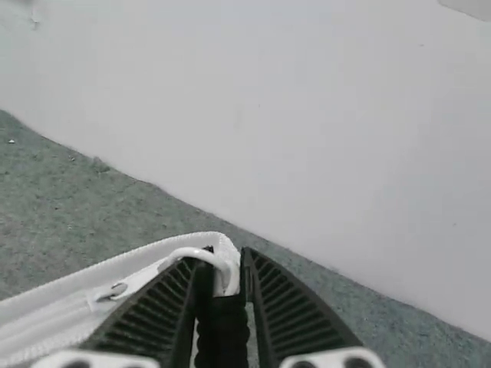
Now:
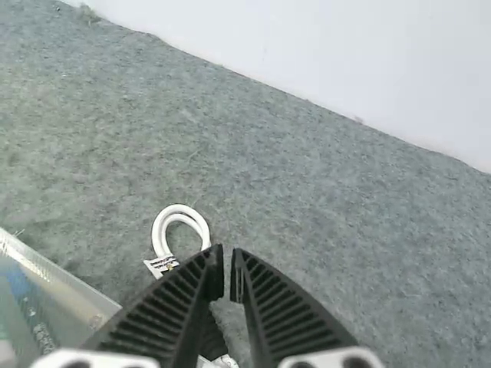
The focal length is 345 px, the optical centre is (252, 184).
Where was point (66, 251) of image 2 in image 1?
out of view
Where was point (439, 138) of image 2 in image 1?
[410, 291]
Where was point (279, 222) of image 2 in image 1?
out of view
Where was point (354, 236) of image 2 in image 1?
out of view
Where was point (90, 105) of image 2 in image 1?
[89, 258]
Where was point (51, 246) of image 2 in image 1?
out of view
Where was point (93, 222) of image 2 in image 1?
out of view
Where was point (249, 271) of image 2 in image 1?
on the gripper
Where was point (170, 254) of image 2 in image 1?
out of view
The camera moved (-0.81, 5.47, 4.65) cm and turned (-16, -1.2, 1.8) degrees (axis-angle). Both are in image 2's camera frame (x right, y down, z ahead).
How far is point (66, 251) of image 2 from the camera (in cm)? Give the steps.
Match in image 1: out of view, so can't triangulate
Depth by eye ≈ 24.0 cm
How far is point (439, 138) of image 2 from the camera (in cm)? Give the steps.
Match in image 1: (410, 291)
Lens distortion: small
With the camera's turn undone = (410, 291) rotated by (16, 1.2, -1.8) degrees = (413, 187)
Parallax in y = 187 - 138 = 49 px
Pixels from centre = 187 - 184 = 3 px
Depth = (focal length × move down - pixels from centre × move ahead) / parallax = (345 × 5.47 - 3 × 4.65) / 49 = (1887.15 - 13.95) / 49 = 1873.2 / 49 = 38.2 cm
